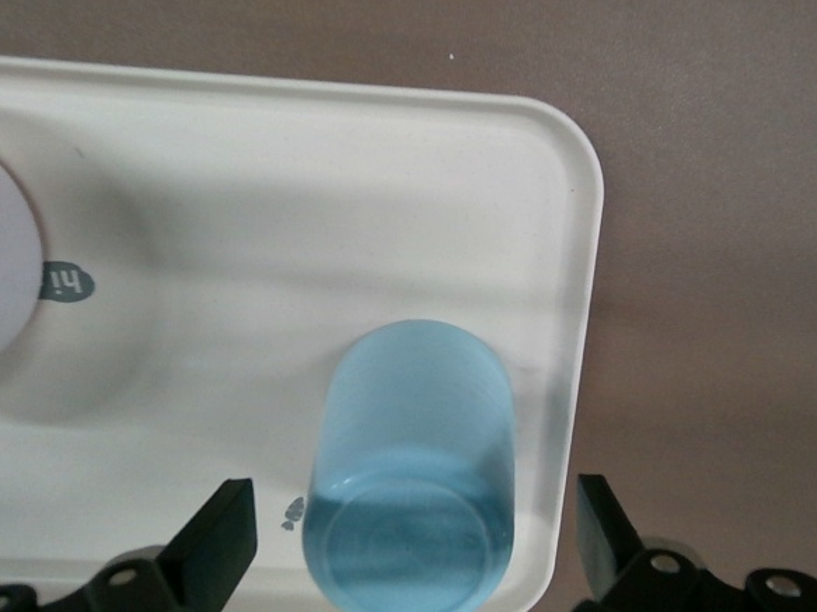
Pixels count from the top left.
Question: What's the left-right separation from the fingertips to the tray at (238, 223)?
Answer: Left: 0.069 m

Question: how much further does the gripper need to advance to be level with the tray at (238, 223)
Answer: 0.043 m

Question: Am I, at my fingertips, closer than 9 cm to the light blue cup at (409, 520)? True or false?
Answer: True

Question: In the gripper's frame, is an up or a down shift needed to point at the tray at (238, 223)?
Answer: Up

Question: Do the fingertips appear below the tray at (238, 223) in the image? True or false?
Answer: True

